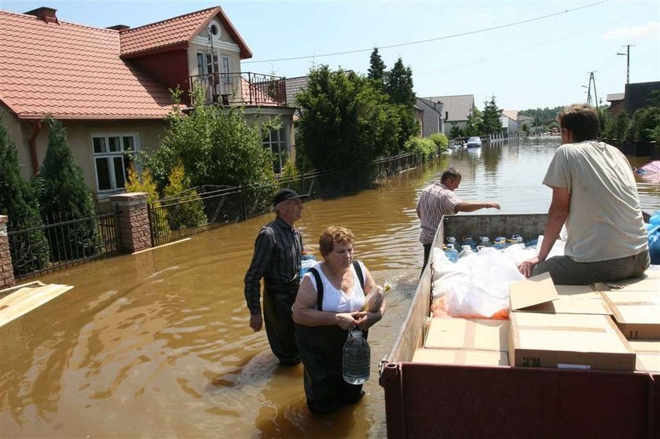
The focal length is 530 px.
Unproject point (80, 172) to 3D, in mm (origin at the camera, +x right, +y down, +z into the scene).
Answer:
(-5086, -961, 10844)

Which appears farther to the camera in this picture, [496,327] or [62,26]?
[62,26]

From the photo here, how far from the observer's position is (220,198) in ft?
47.2

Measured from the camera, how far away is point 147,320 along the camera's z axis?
7.09 meters

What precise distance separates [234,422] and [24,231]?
21.4ft

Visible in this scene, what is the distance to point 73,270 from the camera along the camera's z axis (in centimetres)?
988

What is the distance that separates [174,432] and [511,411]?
2.92 metres

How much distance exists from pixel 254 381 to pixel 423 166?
34.1 m

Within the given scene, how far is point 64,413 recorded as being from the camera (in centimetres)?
467

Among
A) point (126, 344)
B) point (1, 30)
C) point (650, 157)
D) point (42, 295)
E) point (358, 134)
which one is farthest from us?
point (650, 157)

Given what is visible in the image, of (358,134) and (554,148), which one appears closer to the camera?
(358,134)

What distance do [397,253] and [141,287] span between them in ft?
15.7

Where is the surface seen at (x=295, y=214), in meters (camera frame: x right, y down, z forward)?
(-0.32, -0.05, 4.91)

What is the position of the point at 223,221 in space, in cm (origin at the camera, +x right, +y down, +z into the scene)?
(-295, 4, 1476)

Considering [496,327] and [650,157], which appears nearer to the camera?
[496,327]

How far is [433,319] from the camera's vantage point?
11.8 ft

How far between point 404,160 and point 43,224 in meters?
25.1

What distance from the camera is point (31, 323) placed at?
279 inches

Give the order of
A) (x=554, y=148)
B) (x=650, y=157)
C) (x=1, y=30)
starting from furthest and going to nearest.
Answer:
1. (x=554, y=148)
2. (x=650, y=157)
3. (x=1, y=30)

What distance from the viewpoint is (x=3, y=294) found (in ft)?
27.3

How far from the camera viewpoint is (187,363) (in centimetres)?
565

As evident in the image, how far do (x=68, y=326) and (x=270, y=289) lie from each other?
351 cm

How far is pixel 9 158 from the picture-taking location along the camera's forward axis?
9.38 m
